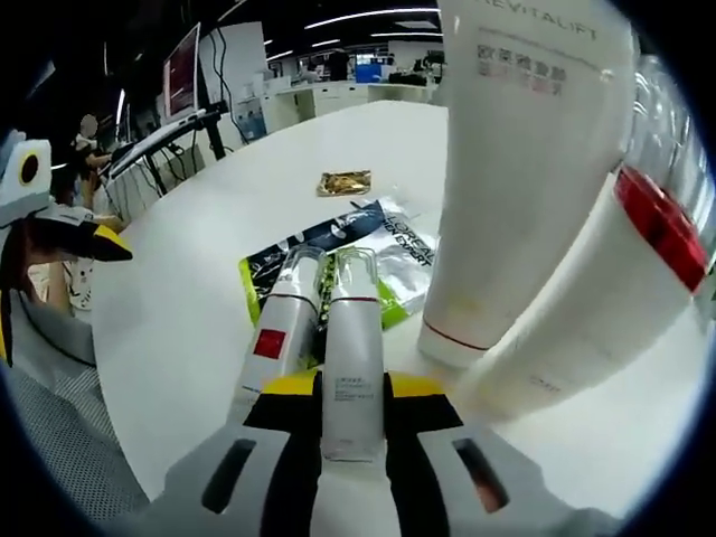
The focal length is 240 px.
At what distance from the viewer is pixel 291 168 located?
339mm

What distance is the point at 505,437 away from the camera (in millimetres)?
89

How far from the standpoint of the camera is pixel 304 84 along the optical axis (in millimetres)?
2918

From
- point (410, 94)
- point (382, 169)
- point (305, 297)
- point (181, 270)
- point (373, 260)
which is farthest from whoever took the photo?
point (410, 94)

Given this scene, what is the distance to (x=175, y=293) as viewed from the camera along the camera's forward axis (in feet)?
0.594

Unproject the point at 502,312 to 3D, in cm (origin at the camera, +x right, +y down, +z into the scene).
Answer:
(5.7, 1.7, 7.7)

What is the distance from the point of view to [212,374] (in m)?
0.130

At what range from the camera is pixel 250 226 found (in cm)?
23.9

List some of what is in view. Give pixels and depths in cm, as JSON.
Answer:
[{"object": "small gold packet", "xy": [344, 181], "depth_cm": 28.4}, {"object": "slim white bottle", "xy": [349, 359], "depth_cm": 10.1}, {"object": "green-and-black sachet", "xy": [262, 266], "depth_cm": 19.2}, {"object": "white tube", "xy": [517, 168], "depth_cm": 4.6}]

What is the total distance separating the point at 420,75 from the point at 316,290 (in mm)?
2634

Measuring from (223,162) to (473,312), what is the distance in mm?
550

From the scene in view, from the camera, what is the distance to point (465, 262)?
0.075 m

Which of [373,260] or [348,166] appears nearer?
[373,260]

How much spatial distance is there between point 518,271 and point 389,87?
2924 mm

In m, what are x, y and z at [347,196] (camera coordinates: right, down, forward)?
(-0.009, -0.084, 0.261)

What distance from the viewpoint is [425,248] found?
19.1 cm

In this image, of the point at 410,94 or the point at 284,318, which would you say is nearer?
the point at 284,318

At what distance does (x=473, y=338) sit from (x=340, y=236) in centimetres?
14.2
